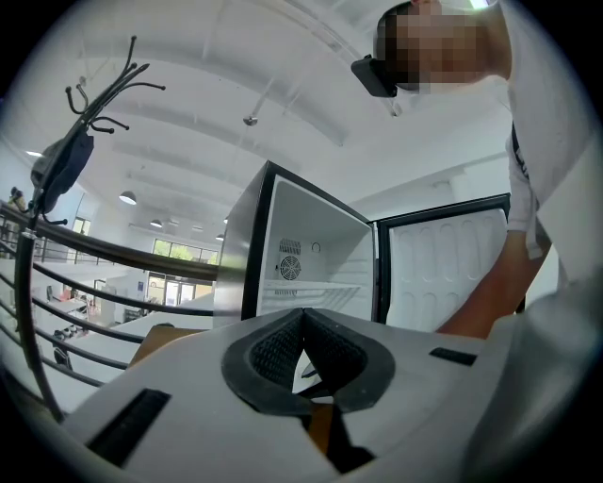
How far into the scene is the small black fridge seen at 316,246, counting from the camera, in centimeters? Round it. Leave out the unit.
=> 57
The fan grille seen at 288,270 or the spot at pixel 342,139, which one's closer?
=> fan grille seen at 288,270
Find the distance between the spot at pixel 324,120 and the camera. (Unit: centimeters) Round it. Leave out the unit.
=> 252
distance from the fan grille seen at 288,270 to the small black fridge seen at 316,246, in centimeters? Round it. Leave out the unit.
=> 16
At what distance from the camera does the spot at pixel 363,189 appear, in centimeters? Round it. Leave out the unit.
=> 262
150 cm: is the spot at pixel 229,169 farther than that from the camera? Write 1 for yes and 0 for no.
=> 1
